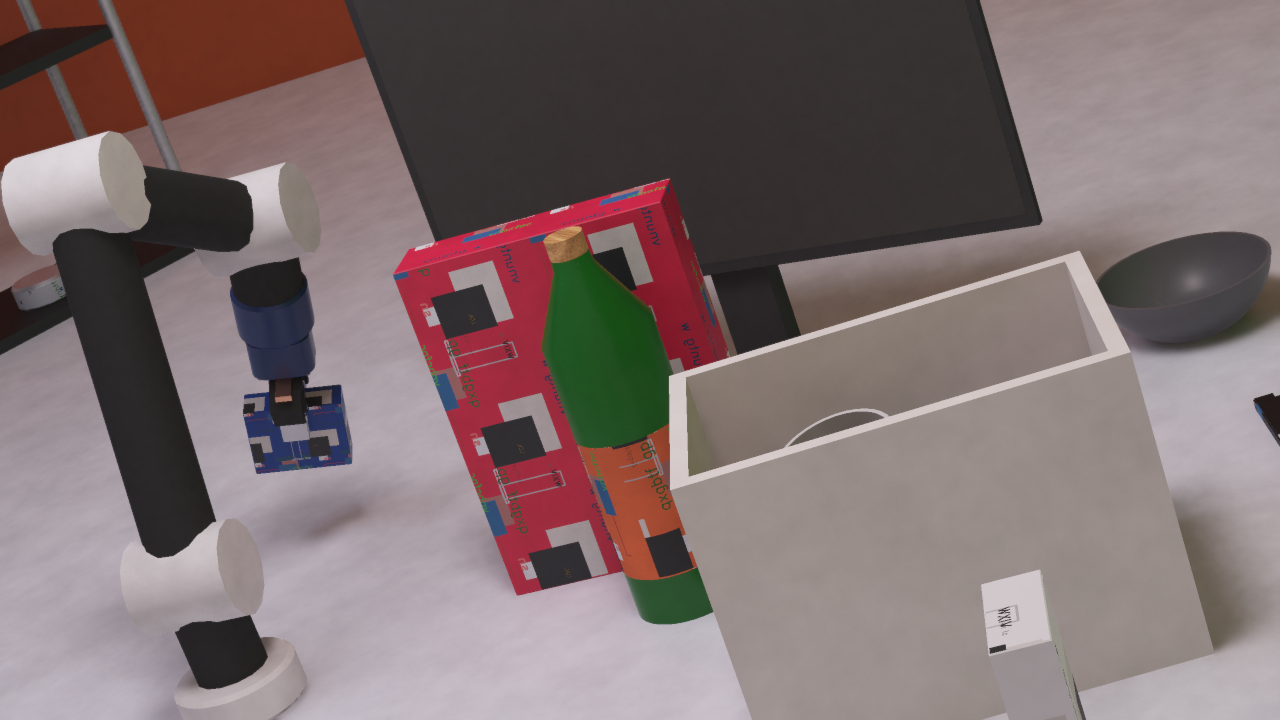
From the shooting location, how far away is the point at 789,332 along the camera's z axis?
2222mm

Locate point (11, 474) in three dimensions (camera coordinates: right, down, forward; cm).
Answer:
(-70.6, 12.9, 278.3)

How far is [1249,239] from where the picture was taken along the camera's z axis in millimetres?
2102

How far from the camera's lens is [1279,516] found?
1746 mm

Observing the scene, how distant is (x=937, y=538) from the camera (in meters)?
1.580

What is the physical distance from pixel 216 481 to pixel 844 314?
670 millimetres

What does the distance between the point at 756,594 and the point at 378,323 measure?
1330 mm

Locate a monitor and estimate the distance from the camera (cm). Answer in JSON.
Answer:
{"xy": [711, 116], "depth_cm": 213.6}

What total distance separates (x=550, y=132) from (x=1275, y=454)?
0.721 metres

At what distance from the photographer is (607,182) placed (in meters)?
2.211

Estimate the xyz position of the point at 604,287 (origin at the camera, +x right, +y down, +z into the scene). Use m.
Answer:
(-0.026, -0.054, 1.829)

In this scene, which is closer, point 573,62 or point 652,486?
point 652,486

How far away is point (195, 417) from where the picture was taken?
275.6 cm

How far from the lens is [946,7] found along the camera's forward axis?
2001mm

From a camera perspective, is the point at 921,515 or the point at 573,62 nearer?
the point at 921,515

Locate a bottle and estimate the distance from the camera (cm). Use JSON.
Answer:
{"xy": [621, 424], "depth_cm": 183.9}

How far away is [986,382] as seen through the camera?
5.717ft

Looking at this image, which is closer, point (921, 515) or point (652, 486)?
point (921, 515)

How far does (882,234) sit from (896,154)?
0.077 meters
